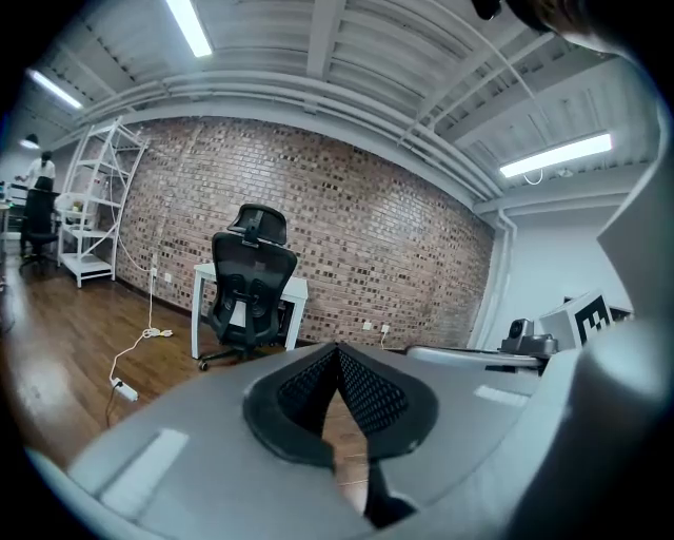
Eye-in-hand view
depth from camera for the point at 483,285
2.19 m
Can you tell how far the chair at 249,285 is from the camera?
0.91 m
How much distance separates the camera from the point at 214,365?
0.93 m
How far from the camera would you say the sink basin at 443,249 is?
not in this picture
